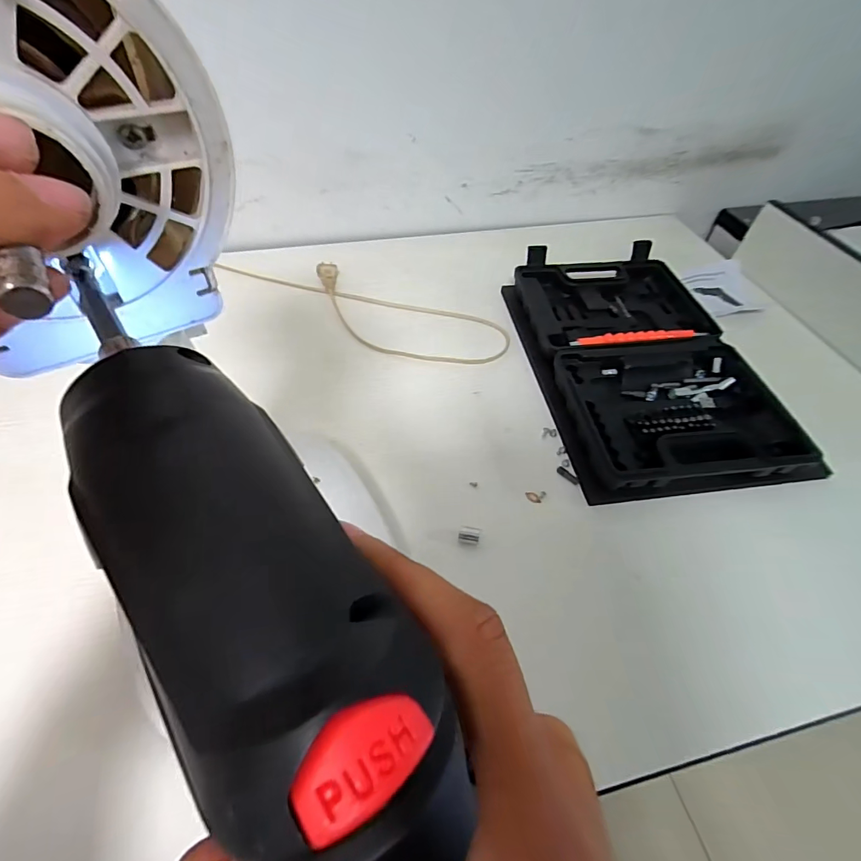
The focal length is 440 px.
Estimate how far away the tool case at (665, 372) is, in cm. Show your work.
Edges: (528, 248), (829, 474)
Physical size: about 43.7 cm
Apparent size = sqrt((829 - 528)^2 + (474 - 248)^2) = 376 px
Depth = focal length * physical size / apparent size = 440 * 43.7 / 376 = 51.1 cm
